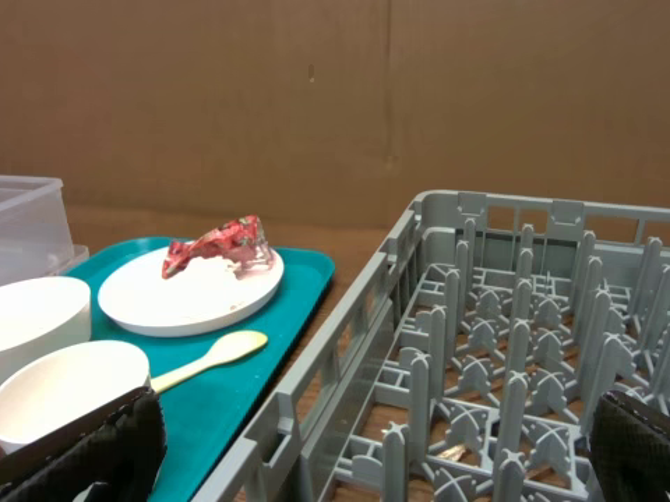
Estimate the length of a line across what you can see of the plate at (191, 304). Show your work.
Real span ≈ 18.1 cm
Edges: (99, 290), (272, 294)
Apparent span = sqrt((272 - 99)^2 + (294 - 290)^2) = 173 px
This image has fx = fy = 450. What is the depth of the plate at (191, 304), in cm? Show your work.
Depth = focal length * real span / apparent span = 450 * 18.1 / 173 = 47.1 cm
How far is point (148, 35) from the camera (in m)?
0.626
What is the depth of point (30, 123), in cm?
76.7
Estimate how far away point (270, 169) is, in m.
0.659
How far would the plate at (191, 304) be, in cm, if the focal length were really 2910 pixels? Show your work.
Depth = focal length * real span / apparent span = 2910 * 18.1 / 173 = 304.5 cm
